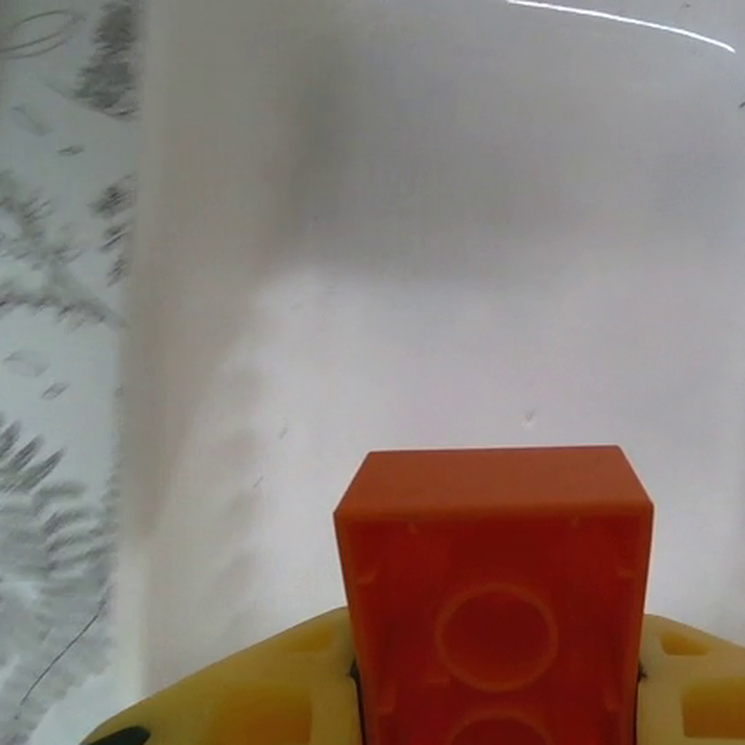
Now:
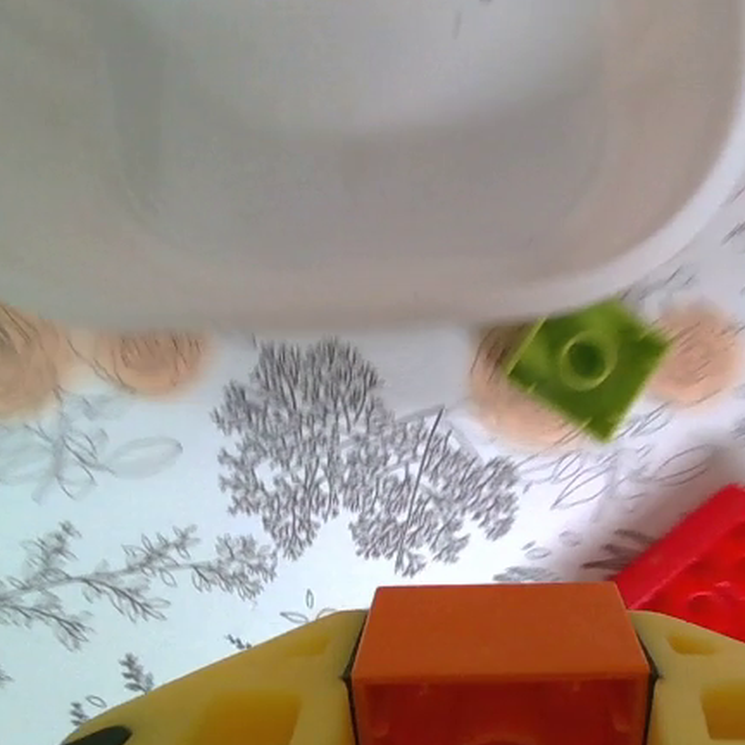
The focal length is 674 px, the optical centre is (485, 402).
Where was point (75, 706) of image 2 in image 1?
out of view
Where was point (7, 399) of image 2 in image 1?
out of view
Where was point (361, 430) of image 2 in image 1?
out of view
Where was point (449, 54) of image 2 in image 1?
hidden
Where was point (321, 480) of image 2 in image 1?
out of view
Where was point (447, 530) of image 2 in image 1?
out of view
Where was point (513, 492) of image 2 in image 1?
out of view
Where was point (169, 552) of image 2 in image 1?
out of view
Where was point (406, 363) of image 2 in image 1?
out of view
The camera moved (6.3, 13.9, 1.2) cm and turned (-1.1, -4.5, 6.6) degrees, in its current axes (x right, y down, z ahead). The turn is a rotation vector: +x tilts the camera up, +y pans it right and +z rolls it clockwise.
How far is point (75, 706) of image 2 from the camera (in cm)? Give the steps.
Same point in image 1: out of view, so can't triangulate
Estimated depth: about 18.5 cm
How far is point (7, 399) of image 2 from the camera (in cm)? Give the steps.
Same point in image 1: out of view, so can't triangulate
Estimated depth: about 17.7 cm
